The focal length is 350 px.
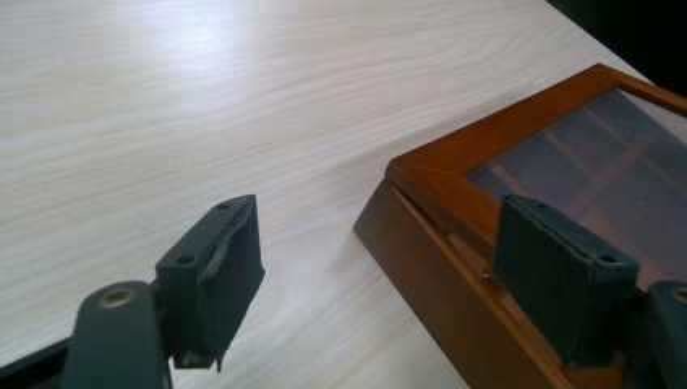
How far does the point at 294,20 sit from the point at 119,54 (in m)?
0.146

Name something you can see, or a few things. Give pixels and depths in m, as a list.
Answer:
- box [438,250]: 0.159 m

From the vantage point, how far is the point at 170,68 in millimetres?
238

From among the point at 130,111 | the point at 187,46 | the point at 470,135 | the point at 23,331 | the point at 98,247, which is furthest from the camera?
the point at 187,46

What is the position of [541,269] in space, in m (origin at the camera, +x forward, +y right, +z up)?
(0.077, 0.044, -0.017)

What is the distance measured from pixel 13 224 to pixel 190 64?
0.143 meters

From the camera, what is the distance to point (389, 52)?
0.327m

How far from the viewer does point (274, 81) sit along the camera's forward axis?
26.0 cm

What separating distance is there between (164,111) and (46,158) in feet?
0.215

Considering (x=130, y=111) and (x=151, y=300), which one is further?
(x=130, y=111)

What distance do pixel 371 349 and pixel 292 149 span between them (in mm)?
129

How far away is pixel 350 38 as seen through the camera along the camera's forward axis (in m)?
0.321

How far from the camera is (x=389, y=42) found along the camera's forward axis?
33.6 cm

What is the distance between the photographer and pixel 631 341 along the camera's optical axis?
0.062 metres

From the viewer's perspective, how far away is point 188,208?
18.7 cm

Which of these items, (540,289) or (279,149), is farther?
(279,149)

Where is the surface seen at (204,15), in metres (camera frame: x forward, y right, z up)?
(0.280, -0.111, 0.144)

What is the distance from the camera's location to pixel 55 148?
0.185 m
